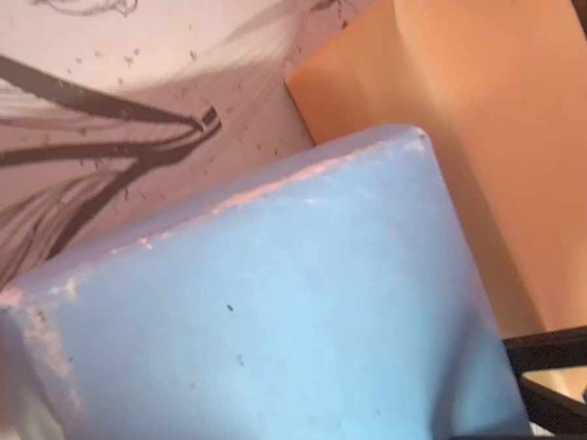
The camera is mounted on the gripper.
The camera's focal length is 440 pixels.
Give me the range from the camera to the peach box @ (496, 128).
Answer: 20.1 cm
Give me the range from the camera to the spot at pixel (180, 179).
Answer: 18.0 cm
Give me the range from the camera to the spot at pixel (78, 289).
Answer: 7.6 cm
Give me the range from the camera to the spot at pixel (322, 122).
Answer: 22.1 cm
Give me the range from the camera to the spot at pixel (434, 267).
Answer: 13.8 cm
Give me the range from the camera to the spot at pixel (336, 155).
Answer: 12.8 cm
